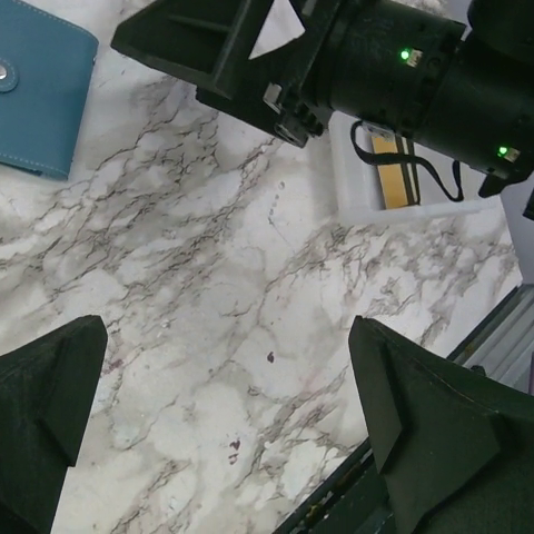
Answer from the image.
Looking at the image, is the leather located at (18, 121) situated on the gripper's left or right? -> Left
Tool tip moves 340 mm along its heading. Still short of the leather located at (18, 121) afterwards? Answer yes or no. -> No
